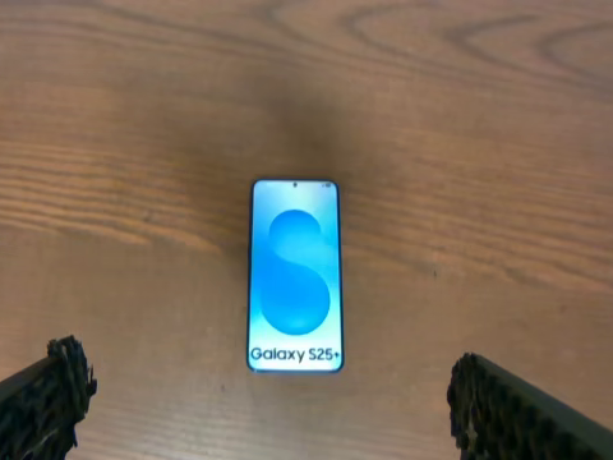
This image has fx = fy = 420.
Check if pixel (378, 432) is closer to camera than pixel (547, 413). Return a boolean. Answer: false
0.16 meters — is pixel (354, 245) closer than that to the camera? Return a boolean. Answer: false
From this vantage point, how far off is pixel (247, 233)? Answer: 0.350 meters
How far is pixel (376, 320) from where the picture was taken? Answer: 0.343 meters
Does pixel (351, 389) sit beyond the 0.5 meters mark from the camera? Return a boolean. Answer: false
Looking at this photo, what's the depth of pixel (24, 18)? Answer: 0.386 meters
